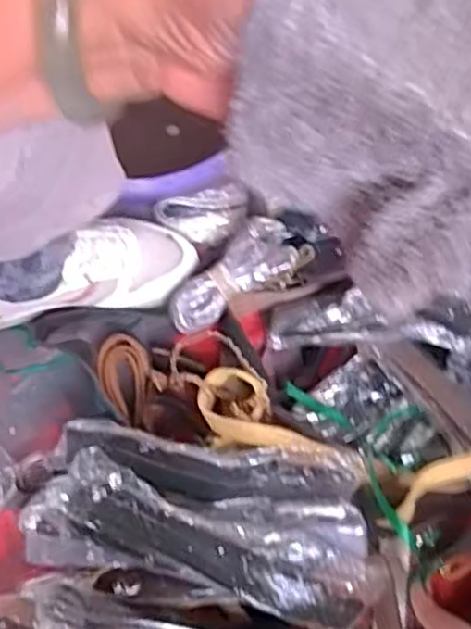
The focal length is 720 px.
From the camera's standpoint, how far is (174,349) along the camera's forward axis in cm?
71.0

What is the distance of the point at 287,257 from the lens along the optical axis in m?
0.71

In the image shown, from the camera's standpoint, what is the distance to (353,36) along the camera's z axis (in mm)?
164

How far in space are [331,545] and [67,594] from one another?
0.22m

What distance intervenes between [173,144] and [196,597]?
455 millimetres

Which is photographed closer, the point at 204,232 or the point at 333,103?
the point at 333,103

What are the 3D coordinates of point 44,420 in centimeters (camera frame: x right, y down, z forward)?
(-18.7, 10.3, 71.6)

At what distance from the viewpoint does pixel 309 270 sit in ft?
2.40

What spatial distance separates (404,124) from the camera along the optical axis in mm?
171

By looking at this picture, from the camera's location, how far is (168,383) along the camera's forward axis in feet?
2.30

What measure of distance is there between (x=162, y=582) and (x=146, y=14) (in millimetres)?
530

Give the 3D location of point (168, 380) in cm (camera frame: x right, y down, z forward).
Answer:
(-6.4, 6.3, 70.4)

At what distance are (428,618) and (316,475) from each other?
0.585 ft

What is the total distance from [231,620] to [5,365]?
321 millimetres

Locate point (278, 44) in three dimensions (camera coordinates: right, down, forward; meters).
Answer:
(0.010, -0.065, 0.170)

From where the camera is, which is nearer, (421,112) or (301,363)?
(421,112)

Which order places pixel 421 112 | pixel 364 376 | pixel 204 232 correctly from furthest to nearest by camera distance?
1. pixel 204 232
2. pixel 364 376
3. pixel 421 112

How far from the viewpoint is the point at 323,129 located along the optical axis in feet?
0.60

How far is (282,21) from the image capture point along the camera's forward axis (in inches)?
6.57

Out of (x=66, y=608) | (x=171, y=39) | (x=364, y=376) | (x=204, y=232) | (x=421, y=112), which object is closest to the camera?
(x=421, y=112)

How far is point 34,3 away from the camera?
21.4 centimetres

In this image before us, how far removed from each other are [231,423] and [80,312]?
7.83 inches
